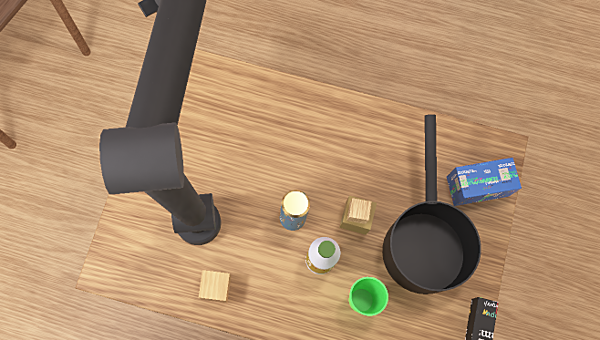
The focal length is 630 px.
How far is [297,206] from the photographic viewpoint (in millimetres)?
1151

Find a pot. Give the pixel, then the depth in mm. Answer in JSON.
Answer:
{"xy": [431, 237], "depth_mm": 1282}

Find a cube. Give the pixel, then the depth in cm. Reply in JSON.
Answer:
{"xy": [358, 211], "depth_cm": 119.7}

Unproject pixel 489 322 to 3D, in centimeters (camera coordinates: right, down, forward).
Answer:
(35.7, 28.8, 120.3)

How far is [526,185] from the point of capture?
1984 millimetres

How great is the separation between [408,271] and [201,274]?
407mm

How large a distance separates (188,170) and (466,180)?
55.9 centimetres

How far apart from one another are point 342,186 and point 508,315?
86.4 cm

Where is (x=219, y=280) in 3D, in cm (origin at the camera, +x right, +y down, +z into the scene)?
(-15.3, 20.9, 118.6)

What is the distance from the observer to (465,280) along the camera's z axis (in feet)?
3.837

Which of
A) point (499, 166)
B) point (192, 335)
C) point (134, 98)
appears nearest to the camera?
point (134, 98)

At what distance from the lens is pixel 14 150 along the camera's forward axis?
1924mm

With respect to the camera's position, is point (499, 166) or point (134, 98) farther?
point (499, 166)

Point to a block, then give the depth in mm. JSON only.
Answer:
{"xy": [214, 286], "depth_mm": 1182}

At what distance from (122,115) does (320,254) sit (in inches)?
42.81

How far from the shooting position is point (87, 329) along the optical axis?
1787 millimetres

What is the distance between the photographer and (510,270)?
190.7 cm

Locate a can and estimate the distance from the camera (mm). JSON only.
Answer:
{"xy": [294, 210], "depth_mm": 1148}

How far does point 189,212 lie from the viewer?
3.162 feet

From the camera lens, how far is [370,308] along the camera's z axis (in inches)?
48.22
